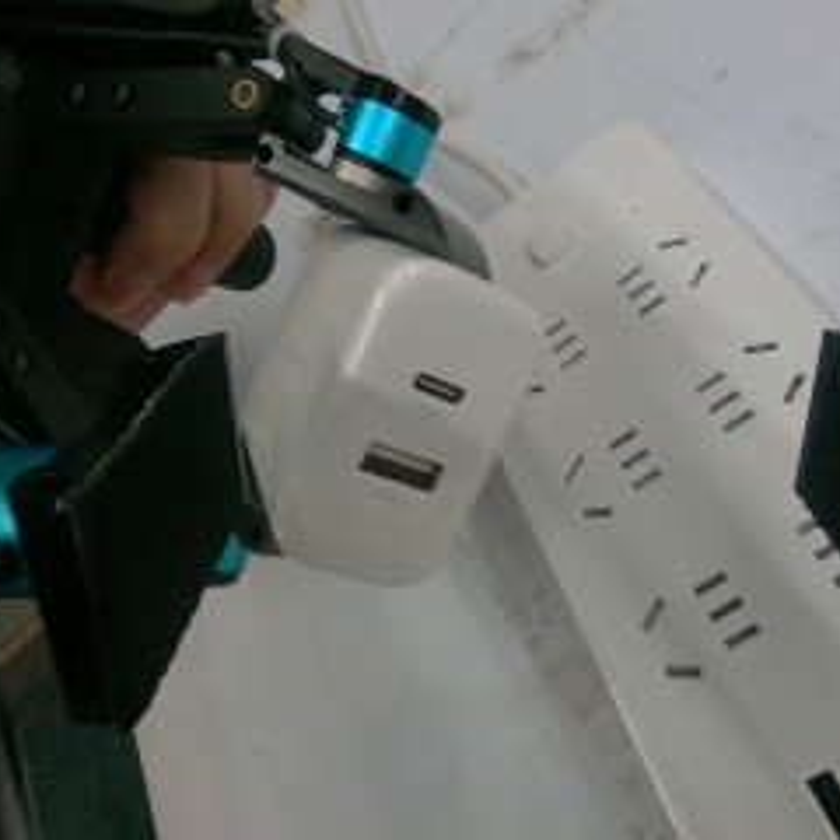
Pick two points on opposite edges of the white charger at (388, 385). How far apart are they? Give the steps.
Actual size ≈ 4.8 cm
Endpoints: (305, 562), (445, 265)
Apparent size = √((445 - 305)² + (562 - 265)²) = 328 px
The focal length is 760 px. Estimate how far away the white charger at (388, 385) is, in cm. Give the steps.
Depth = focal length × actual size / apparent size = 760 × 4.8 / 328 = 11.1 cm
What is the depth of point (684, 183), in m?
0.214
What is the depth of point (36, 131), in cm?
14.9
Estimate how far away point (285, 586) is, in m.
0.268
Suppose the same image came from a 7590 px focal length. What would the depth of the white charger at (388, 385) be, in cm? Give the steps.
Depth = focal length × actual size / apparent size = 7590 × 4.8 / 328 = 111.1 cm
